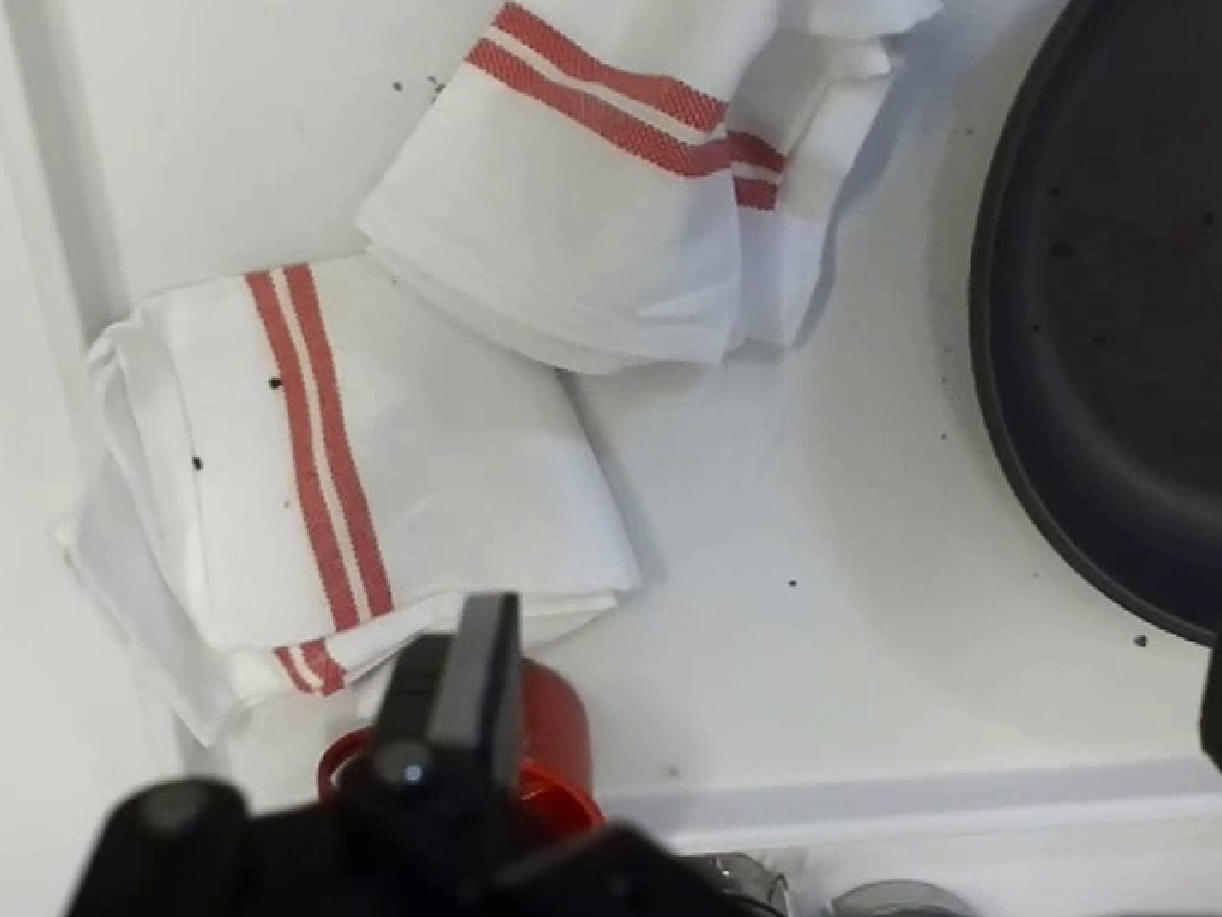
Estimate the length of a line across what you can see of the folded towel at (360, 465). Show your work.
Physical span ≈ 19.0 cm
Opposite edges: (69, 559), (569, 399)
Span in the image = sqrt((569 - 69)^2 + (559 - 399)^2) = 525 px
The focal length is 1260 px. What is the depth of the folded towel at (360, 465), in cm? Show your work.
Depth = focal length * physical span / span in the image = 1260 * 19.0 / 525 = 45.6 cm
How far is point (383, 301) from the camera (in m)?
0.460
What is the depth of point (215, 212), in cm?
45.7
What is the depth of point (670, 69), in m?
0.394
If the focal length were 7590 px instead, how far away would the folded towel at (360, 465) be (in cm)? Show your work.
Depth = focal length * physical span / span in the image = 7590 * 19.0 / 525 = 274.7 cm
